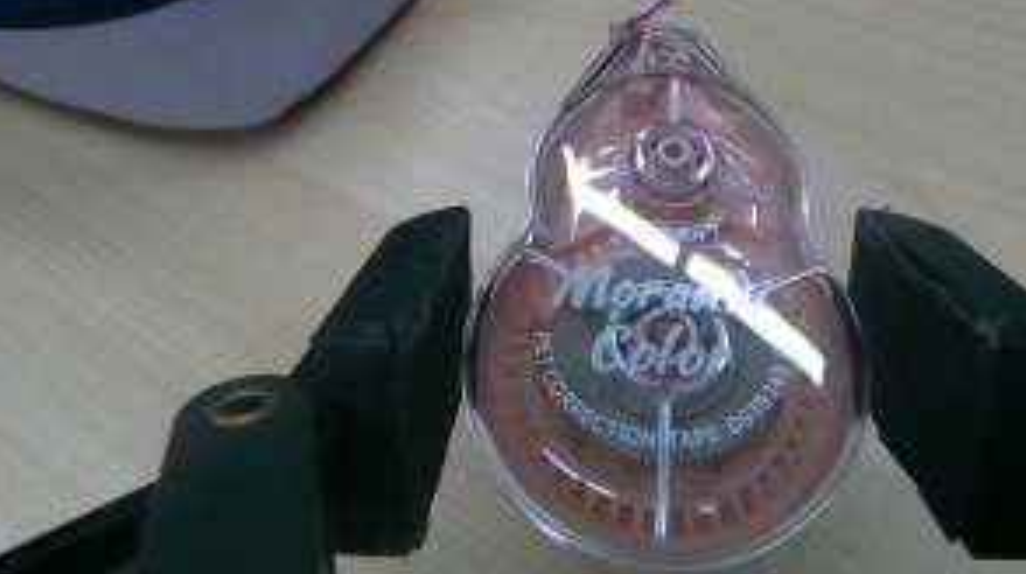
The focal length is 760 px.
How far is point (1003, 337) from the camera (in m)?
0.069
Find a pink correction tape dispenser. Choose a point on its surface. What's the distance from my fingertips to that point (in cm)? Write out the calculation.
Where the fingertips would meet: pixel (654, 257), depth ≈ 11.2 cm
Pink correction tape dispenser: pixel (670, 379), depth ≈ 7.6 cm
Forward = object depth - fingertip depth = 7.6 - 11.2 = -3.6 cm
Right of the fingertips ≈ -0.1 cm
Down from the fingertips ≈ 1.0 cm
Distance = √(forward² + right² + down²) = √((-3.6)² + (-0.1)² + 1.0²) = 3.7 cm
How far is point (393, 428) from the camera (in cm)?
7.0
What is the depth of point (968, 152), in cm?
19.3
